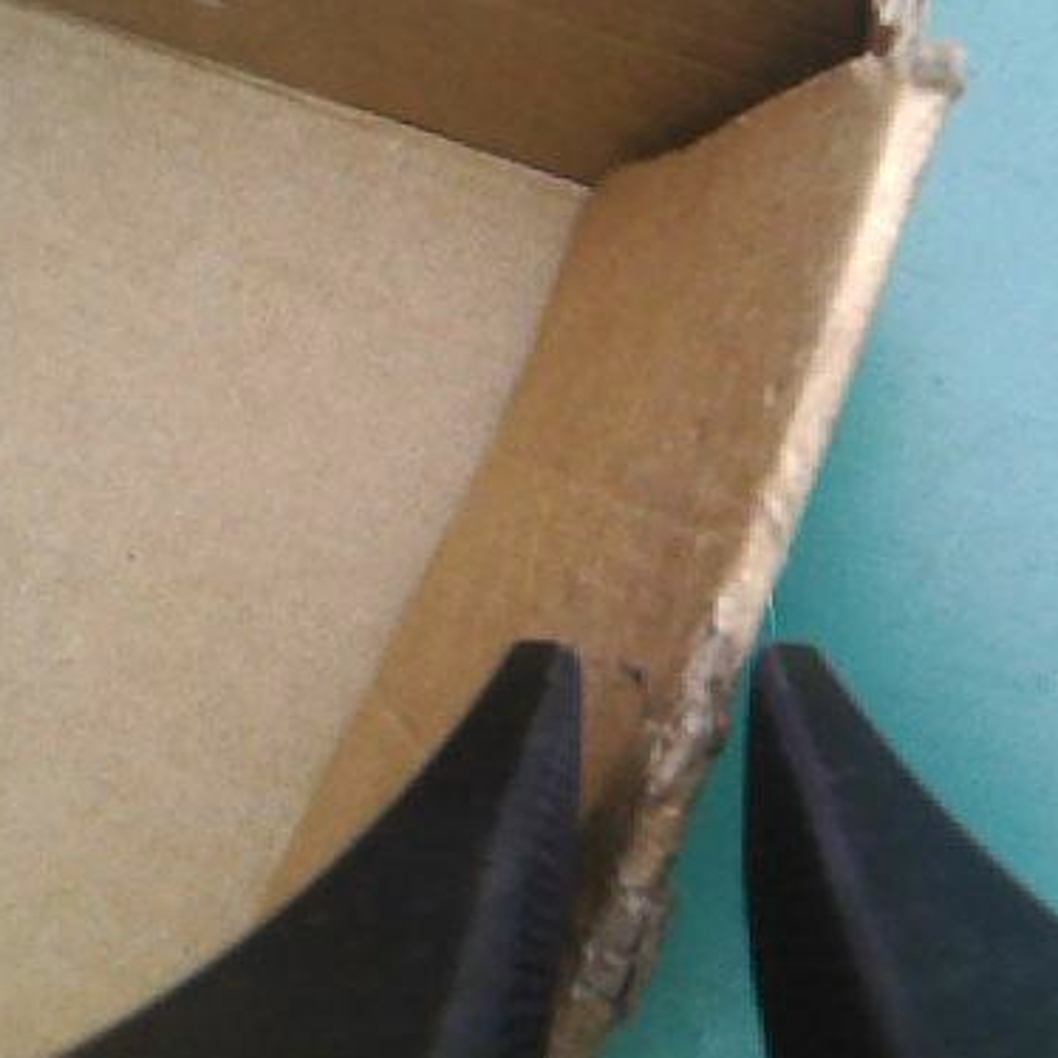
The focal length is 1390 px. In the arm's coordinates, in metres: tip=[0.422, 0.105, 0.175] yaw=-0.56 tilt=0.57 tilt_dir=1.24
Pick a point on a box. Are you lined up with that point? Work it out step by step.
Box: pixel (326, 202)
Going straight down, the gripper lands at: (663, 745)
Offset right in the picture ~ -0.067 m
Offset up in the picture ~ 0.078 m
Picture right, in the arm's axes = (cos(yaw), sin(yaw)) = (cos(-0.56), sin(-0.56)) = (0.847, -0.531)
Picture up, in the arm's axes = (-sin(yaw), cos(yaw)) = (0.531, 0.847)
Move = offset right * picture right + offset up * picture up = -0.067 * (0.847, -0.531) + 0.078 * (0.531, 0.847) = (-0.015, 0.102) m
New position = tip + move = (0.422, 0.105) + (-0.015, 0.102) = (0.407, 0.207) m
Distance to move = sqrt((-0.015)**2 + 0.102**2) = 0.103 m
Lined up (within 0.02 m)? 0.103 >= 0.02, so no
